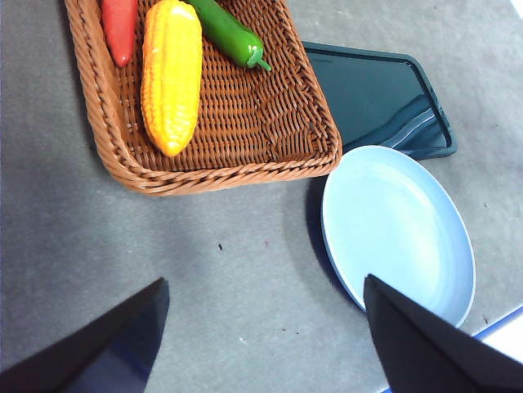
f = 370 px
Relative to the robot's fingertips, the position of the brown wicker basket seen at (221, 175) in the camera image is higher.
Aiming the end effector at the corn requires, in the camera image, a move up.
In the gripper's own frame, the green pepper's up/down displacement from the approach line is 92 millimeters up.
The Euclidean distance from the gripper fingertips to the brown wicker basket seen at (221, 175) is 144 millimeters.
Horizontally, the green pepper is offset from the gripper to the left.
